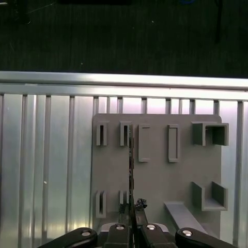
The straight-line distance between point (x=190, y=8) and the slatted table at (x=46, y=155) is 1.191 metres.
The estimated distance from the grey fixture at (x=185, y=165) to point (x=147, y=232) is 0.238 metres.
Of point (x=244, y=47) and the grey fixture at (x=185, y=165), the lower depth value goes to the grey fixture at (x=185, y=165).
